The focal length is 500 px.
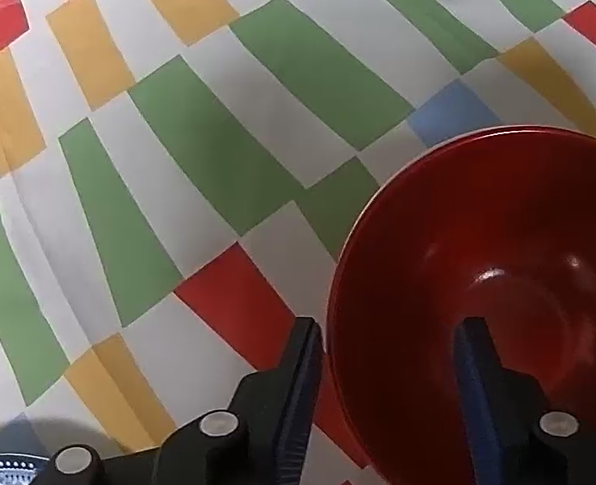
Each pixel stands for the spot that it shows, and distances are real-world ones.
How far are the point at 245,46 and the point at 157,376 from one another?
17.7cm

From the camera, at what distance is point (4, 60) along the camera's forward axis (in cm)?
27.9

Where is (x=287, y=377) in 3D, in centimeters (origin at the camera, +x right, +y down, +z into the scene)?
(-0.3, 2.7, 9.6)

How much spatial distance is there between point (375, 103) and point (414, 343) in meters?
0.13

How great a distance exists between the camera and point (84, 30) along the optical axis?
0.913 feet

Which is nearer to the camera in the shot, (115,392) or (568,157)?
(568,157)

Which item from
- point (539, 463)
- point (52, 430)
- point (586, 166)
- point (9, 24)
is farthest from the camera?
point (9, 24)

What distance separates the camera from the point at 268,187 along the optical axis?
231 mm

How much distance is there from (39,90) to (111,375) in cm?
17.6

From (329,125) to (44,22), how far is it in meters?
0.22

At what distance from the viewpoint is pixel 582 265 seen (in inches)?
6.15

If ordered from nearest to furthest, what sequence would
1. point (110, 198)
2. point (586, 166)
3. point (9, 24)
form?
point (586, 166), point (110, 198), point (9, 24)

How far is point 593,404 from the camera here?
147 millimetres

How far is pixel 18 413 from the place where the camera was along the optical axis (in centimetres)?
20.4

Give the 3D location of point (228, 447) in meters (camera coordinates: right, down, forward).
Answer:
(-0.012, 0.033, 0.076)

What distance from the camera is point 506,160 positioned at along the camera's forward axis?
14.5 centimetres

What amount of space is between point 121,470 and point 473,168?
129 millimetres

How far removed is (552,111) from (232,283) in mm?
185

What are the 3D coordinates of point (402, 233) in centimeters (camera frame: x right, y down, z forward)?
(3.2, -0.3, 15.2)

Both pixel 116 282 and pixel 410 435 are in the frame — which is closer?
pixel 410 435

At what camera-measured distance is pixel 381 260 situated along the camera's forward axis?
149 millimetres

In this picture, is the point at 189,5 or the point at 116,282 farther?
the point at 189,5

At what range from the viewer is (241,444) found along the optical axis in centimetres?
7.8
